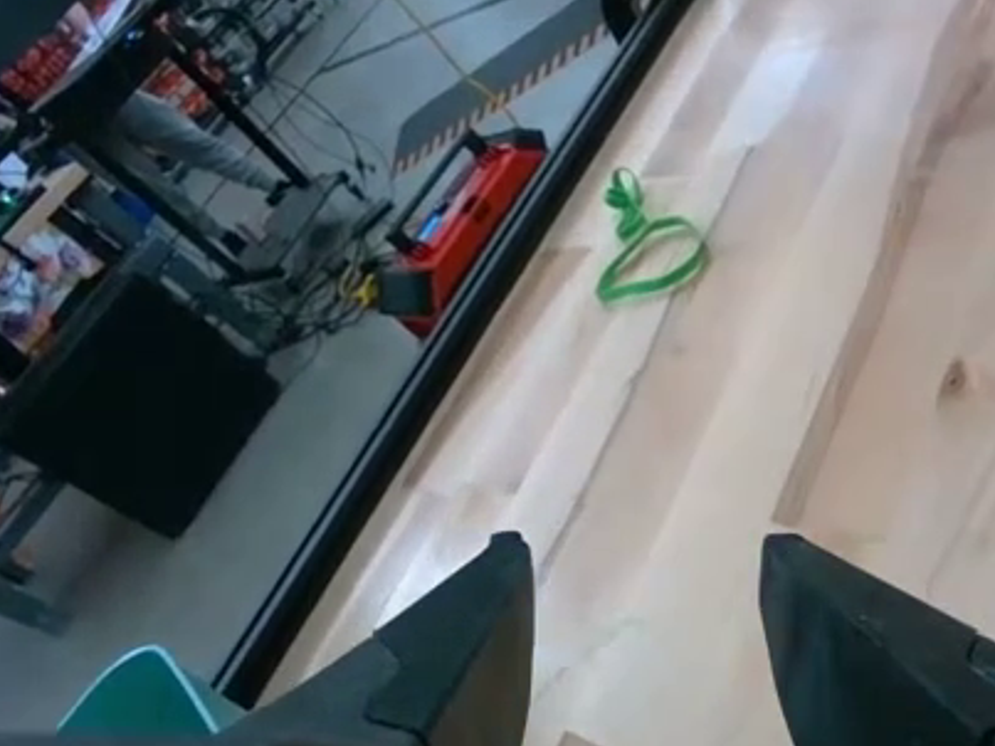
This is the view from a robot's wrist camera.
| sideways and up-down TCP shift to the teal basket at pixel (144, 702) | left 19 cm, then down 17 cm |
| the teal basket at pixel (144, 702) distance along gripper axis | 18 cm |
